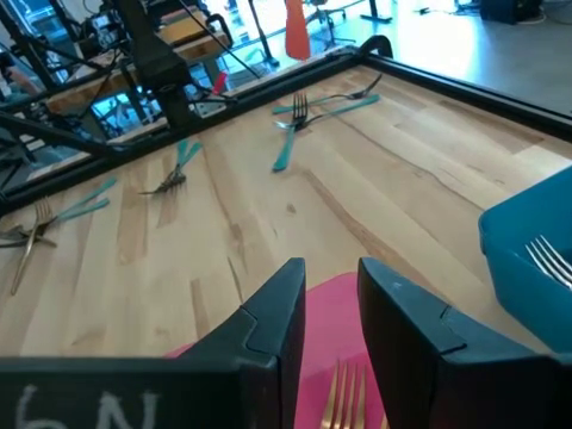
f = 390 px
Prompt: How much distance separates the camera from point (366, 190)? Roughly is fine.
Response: about 17 inches

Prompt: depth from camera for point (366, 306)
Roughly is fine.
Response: about 4 inches

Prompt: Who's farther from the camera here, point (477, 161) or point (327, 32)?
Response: point (327, 32)

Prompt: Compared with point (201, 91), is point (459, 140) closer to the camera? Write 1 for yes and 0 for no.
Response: 1

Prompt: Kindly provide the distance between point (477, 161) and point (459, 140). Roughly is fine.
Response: about 2 inches

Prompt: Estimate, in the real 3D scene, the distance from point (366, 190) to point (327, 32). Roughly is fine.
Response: about 185 inches

